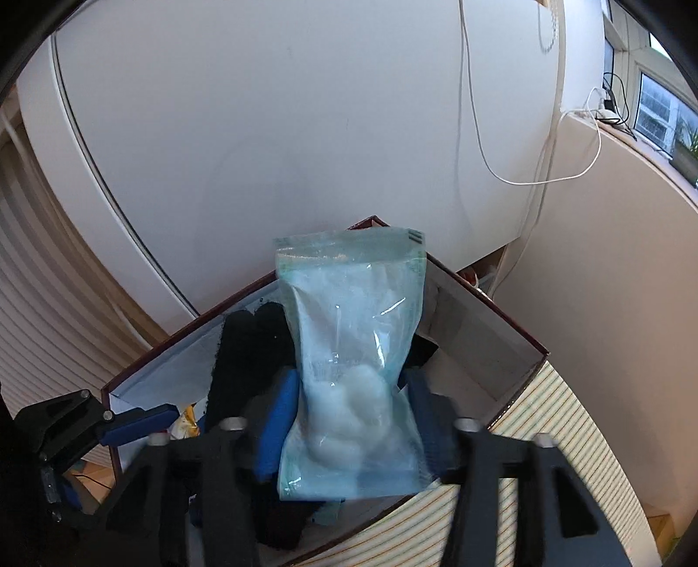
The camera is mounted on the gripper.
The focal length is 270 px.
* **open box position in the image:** (502, 345)
